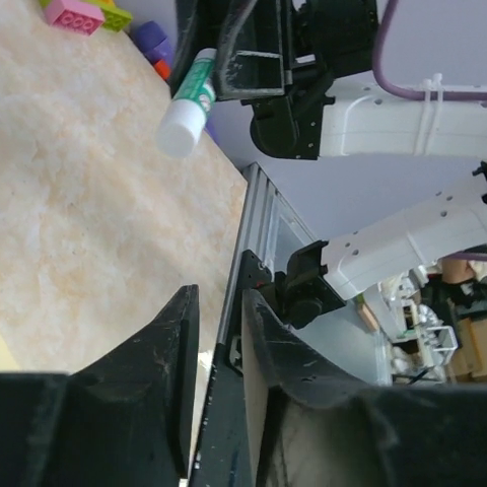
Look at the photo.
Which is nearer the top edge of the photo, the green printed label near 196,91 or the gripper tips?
The green printed label near 196,91.

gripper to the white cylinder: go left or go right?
Left.

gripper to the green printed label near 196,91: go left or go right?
Left.

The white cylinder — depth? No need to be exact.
20 cm.

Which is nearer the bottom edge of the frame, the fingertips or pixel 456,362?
Pixel 456,362.

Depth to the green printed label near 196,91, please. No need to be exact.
21 cm.

